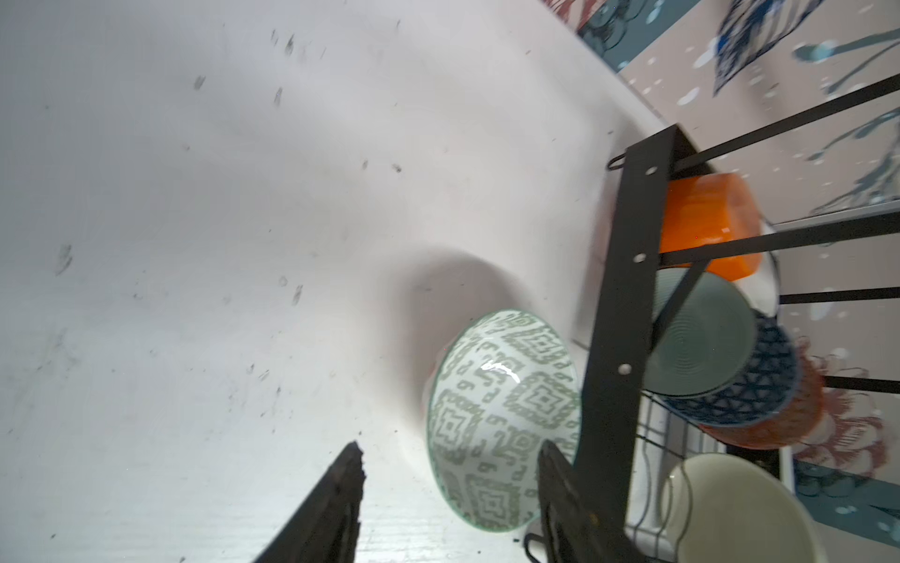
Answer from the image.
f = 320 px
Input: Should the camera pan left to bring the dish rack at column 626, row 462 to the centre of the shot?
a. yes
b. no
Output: b.
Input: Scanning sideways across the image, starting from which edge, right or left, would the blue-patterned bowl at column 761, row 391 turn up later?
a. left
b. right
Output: a.
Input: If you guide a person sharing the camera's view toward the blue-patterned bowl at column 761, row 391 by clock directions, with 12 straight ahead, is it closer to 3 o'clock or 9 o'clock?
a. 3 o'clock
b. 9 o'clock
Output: a.
